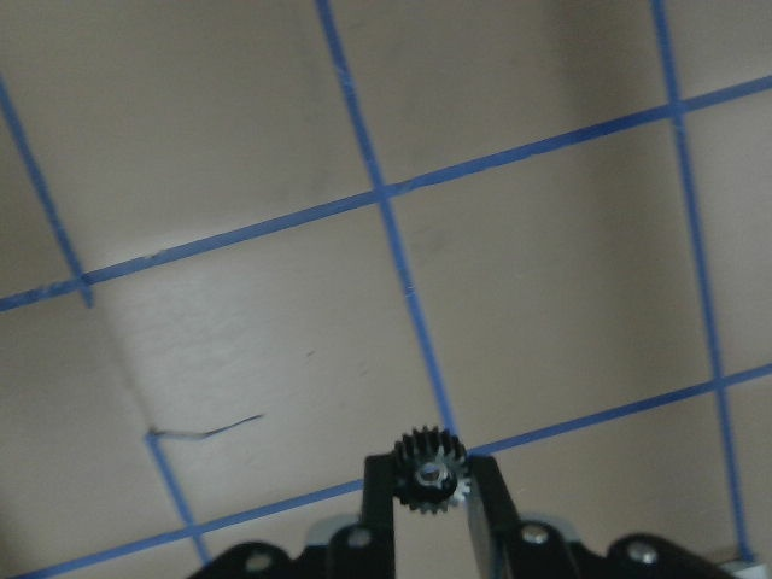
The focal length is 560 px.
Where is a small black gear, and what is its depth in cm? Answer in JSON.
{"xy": [430, 457], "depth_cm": 14.9}
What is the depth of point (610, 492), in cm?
51.5
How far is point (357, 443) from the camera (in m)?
0.489
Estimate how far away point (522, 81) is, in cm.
42.3
